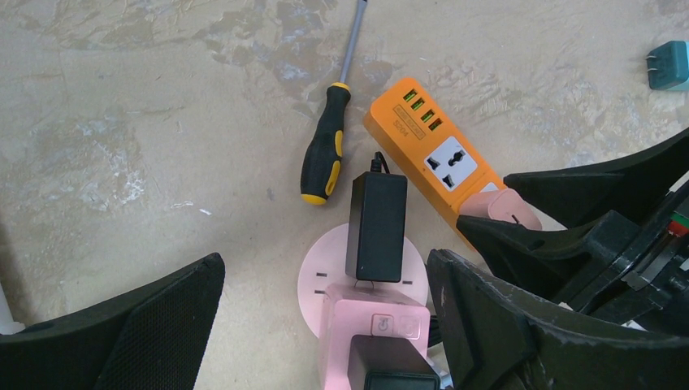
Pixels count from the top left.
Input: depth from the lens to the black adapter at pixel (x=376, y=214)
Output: around 0.225 meters
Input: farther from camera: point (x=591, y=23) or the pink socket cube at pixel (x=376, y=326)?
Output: point (x=591, y=23)
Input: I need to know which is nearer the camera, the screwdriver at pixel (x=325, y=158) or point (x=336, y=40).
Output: the screwdriver at pixel (x=325, y=158)
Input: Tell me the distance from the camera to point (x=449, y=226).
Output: around 0.305 meters
